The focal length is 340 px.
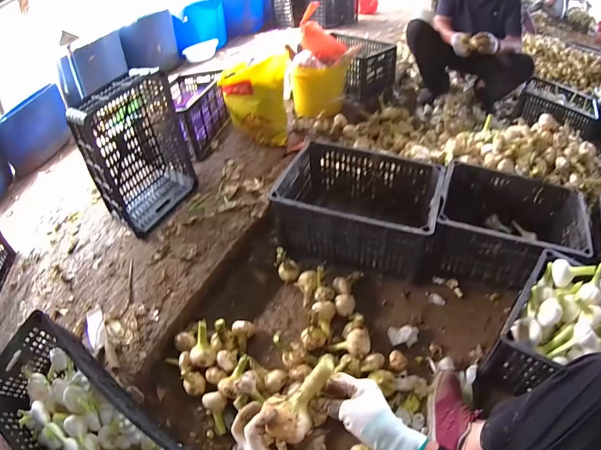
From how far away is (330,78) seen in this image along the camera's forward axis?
53.39 inches

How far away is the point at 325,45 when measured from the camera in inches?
49.85

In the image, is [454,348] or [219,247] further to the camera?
[219,247]

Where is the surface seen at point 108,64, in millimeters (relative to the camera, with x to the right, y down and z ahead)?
(-1367, -1015, 1857)

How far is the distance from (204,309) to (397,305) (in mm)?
557

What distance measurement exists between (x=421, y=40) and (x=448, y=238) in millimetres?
1159

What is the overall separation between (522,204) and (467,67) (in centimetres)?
100.2

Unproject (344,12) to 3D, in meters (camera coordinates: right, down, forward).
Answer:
(0.309, -2.062, 2.851)

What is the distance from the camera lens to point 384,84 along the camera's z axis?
150.5 centimetres

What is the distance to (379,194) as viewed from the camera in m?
1.111

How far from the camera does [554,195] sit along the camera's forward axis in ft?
2.795

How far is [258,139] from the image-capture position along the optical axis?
51.13 inches

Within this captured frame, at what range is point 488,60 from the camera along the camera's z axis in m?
1.382

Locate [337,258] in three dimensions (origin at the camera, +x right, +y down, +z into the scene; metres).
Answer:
(0.104, 0.096, 0.973)

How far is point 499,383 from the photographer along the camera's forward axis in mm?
644

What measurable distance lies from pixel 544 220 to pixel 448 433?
30.60 inches

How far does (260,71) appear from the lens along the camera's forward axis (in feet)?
3.779

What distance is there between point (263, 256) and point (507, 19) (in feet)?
5.310

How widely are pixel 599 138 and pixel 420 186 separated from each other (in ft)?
4.295
